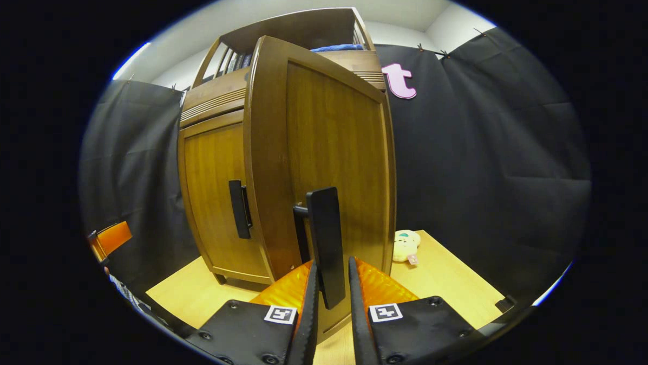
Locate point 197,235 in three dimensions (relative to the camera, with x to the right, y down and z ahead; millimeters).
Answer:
(-396, 181, 407)

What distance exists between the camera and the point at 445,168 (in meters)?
0.78

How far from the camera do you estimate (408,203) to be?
0.84m

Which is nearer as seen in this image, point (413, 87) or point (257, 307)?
point (257, 307)

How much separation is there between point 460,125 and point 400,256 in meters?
0.87

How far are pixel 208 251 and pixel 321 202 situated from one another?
1.725 feet

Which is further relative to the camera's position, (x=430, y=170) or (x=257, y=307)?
(x=430, y=170)

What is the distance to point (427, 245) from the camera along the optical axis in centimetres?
66.1

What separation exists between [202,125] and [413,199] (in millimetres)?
981

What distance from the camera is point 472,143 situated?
2.285ft

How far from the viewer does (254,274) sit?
1.370ft

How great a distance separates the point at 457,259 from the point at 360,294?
70.3cm

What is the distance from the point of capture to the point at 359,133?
0.24m

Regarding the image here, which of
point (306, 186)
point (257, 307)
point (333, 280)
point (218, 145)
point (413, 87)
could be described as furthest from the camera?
point (413, 87)

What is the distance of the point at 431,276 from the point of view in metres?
0.43

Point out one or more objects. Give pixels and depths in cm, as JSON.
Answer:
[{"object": "floor", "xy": [449, 279], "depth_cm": 37.9}, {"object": "small plush toy", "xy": [405, 245], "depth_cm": 58.9}]

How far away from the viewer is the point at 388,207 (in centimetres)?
33.0

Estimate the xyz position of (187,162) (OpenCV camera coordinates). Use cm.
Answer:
(-38.9, -6.5, 37.6)
